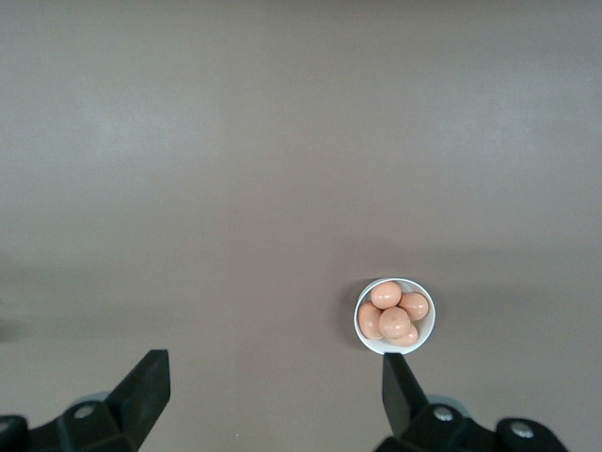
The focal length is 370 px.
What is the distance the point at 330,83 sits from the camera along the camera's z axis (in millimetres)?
519

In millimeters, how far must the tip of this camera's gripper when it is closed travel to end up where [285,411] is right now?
493

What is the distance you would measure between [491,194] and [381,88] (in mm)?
230

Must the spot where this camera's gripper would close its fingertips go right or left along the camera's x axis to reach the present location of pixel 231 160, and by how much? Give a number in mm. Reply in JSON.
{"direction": "left", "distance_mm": 94}

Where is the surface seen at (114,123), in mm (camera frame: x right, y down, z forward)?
(-273, -150, 522)

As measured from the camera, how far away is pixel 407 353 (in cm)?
58.2

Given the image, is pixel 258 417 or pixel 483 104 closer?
pixel 483 104

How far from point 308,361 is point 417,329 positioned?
17.7 cm

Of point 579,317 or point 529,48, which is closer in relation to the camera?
point 529,48

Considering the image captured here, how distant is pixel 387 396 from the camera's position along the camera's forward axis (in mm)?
139

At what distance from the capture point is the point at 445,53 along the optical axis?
51.6 cm

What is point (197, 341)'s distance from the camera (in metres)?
0.57

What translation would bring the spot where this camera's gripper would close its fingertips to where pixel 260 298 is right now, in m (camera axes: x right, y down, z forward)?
(-0.056, 0.050, 0.401)

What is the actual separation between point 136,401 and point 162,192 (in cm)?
45.9

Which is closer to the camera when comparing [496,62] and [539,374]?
[496,62]

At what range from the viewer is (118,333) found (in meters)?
0.57

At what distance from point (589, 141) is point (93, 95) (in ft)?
2.39

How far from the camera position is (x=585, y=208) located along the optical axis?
55.3 cm

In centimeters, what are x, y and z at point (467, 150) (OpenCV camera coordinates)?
(24.4, -11.4, 53.7)

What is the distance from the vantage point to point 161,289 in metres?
0.56

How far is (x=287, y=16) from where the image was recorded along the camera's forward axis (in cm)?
50.5

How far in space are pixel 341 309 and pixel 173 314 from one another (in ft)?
0.86

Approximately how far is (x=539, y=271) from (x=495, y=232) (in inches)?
3.88

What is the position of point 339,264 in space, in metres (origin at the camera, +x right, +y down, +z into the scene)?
(0.055, 0.056, 0.559)

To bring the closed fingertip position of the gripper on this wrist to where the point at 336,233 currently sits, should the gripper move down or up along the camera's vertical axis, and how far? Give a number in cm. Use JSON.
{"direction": "up", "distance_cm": 5.1}
